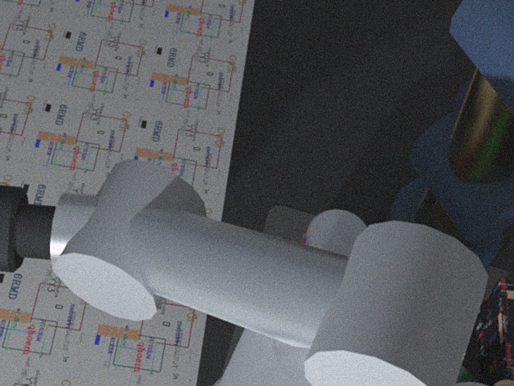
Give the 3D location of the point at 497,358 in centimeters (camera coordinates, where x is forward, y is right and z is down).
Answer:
(106.4, 25.0, 17.1)

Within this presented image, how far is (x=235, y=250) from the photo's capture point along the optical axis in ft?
2.78

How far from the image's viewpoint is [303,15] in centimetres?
136.1

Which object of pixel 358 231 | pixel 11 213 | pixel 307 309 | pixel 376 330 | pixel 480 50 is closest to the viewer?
pixel 376 330

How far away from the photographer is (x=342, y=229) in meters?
1.07

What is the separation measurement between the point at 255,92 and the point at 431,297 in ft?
1.99

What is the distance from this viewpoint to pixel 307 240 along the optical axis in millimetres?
1063

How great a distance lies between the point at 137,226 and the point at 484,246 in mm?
434

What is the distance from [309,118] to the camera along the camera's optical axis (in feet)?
4.17

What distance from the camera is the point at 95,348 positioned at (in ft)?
6.03

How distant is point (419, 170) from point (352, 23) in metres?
0.34

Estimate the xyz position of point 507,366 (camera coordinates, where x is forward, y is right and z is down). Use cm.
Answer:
(103.3, 25.2, 17.4)

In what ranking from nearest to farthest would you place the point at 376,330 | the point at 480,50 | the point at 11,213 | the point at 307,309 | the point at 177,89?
the point at 376,330 < the point at 307,309 < the point at 480,50 < the point at 11,213 < the point at 177,89

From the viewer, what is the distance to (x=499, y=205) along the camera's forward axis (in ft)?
3.39

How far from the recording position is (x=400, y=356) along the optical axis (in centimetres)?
69.4

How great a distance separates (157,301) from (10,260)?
0.15 m

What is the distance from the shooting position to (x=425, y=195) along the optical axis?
3.752 ft

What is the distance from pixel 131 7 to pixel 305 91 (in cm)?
107.3

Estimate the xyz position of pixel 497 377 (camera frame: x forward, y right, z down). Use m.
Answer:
(1.056, 0.248, 0.190)

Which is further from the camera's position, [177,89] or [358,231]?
[177,89]

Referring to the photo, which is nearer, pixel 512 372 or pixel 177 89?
pixel 512 372

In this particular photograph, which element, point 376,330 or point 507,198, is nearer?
point 376,330

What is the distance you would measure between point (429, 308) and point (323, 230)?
35.9 centimetres
